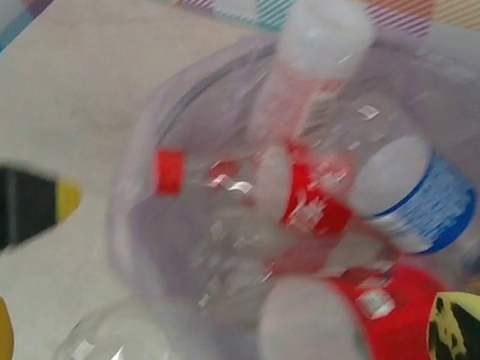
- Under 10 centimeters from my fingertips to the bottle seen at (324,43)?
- No.
